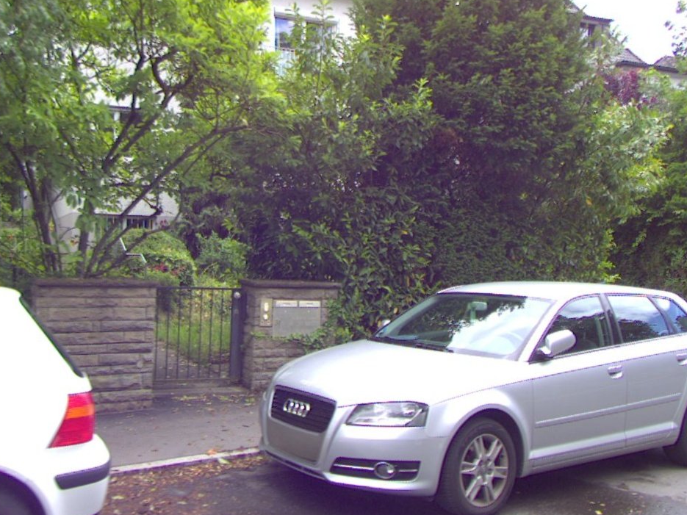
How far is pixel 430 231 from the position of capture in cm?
974

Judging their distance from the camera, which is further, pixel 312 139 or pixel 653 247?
pixel 653 247

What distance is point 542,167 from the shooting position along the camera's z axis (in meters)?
9.77

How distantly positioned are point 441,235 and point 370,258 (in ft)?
3.44

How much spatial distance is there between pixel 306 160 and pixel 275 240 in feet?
3.28

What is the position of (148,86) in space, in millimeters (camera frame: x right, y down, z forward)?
(-1724, -1459, 6241)

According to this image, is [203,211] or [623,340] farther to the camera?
[203,211]

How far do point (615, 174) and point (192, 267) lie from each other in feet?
24.4

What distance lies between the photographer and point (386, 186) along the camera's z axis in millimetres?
8710

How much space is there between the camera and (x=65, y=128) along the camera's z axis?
21.2 ft

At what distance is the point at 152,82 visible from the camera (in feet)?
19.9

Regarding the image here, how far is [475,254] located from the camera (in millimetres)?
9548

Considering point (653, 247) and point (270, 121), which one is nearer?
point (270, 121)

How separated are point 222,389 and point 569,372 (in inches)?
137

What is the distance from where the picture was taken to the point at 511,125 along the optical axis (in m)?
9.07

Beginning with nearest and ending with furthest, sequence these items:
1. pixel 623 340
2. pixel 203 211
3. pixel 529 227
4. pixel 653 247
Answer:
pixel 623 340 < pixel 529 227 < pixel 203 211 < pixel 653 247

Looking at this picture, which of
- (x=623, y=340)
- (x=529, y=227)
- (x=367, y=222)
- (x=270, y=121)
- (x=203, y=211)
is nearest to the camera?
(x=623, y=340)

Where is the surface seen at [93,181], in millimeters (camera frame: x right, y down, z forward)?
(-2324, -686, 6494)

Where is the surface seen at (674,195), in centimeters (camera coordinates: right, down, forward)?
(628, -114, 1520)

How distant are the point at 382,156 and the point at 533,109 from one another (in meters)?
1.99

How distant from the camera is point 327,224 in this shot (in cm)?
818

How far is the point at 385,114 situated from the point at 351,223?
1349 mm

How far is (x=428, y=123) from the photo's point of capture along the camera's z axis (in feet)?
28.8
